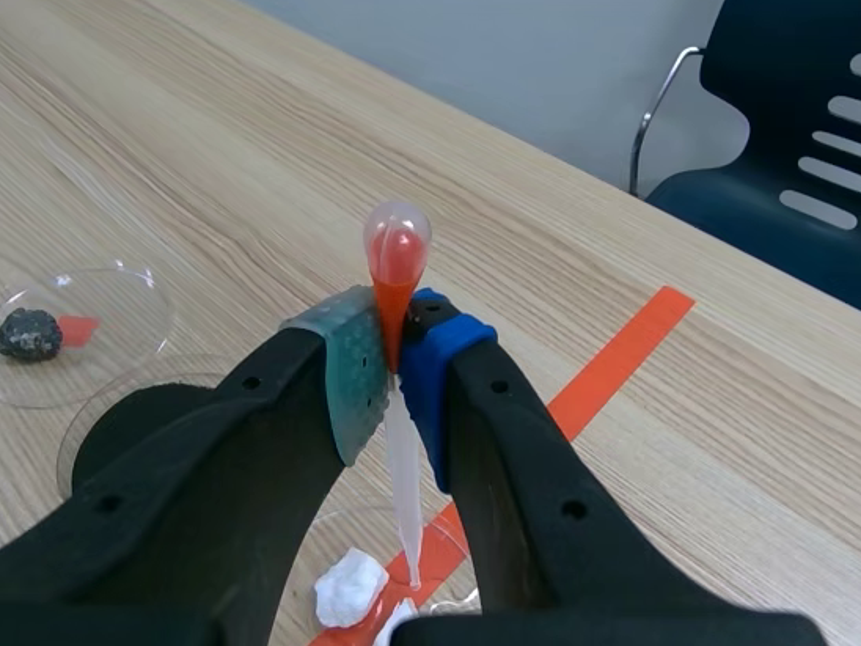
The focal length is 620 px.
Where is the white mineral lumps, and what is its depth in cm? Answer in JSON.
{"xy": [352, 588], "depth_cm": 21.8}
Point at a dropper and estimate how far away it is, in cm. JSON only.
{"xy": [398, 256], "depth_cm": 9.3}
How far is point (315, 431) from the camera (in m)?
0.10
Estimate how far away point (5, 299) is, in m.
0.32
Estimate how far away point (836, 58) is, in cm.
74.7
